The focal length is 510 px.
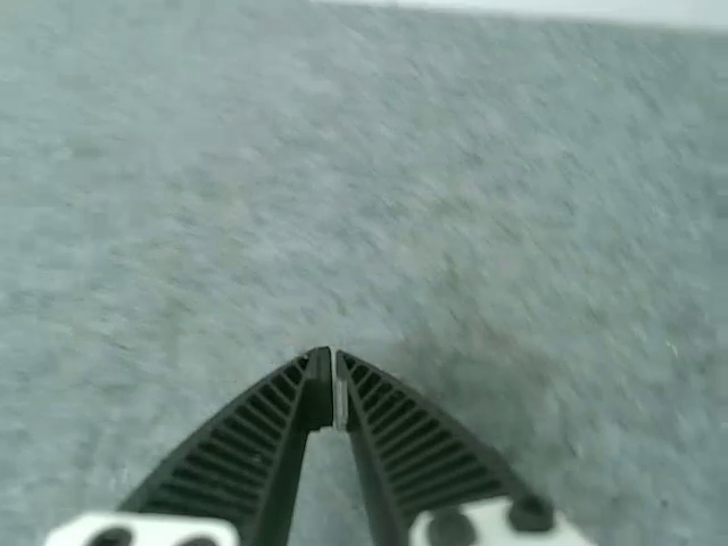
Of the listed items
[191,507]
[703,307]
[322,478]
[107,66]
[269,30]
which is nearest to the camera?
[191,507]

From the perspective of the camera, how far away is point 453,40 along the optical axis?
382 mm

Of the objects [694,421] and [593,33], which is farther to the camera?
[593,33]

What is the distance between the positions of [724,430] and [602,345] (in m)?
0.058

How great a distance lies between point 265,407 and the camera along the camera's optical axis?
0.107m

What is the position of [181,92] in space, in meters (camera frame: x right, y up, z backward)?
(-0.114, 0.114, -0.324)

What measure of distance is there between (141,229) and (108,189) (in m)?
0.036

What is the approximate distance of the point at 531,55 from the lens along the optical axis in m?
0.378

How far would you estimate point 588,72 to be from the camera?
36.9cm

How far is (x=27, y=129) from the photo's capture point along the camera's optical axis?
0.296m

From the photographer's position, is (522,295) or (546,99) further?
(546,99)

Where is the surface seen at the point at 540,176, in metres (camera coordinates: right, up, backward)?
(0.105, 0.057, -0.302)

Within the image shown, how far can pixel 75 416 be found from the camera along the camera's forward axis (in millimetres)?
203

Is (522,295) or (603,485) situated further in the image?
(522,295)

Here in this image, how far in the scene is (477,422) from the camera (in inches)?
8.35

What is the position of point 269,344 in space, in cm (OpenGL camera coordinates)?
(-4.1, -3.1, -22.7)

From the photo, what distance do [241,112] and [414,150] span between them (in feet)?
0.358

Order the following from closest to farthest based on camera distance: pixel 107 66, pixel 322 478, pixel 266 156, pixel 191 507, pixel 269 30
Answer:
pixel 191 507 < pixel 322 478 < pixel 266 156 < pixel 107 66 < pixel 269 30

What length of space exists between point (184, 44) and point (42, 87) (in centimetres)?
9.4

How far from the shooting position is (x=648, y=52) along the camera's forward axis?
390mm

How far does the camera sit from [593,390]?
224 mm

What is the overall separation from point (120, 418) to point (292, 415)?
0.131 metres

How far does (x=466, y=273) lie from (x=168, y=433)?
153 millimetres
